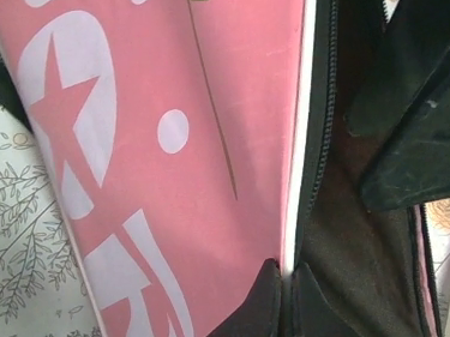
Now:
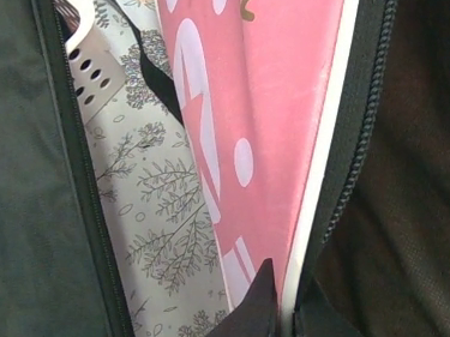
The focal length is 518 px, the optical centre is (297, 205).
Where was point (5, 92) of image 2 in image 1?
out of view
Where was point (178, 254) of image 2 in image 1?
[14, 273]
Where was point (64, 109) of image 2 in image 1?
out of view
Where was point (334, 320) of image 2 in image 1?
on the gripper
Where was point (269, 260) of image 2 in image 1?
moved
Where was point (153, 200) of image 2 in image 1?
out of view
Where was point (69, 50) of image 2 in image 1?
out of view
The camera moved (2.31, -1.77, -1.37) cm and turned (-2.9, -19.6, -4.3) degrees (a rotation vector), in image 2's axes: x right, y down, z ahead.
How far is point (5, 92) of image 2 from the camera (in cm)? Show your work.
Same point in image 1: out of view, so can't triangulate
Depth by eye: about 25.4 cm
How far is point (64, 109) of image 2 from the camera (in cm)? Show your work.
Same point in image 1: out of view, so can't triangulate
Depth by eye: about 26.4 cm
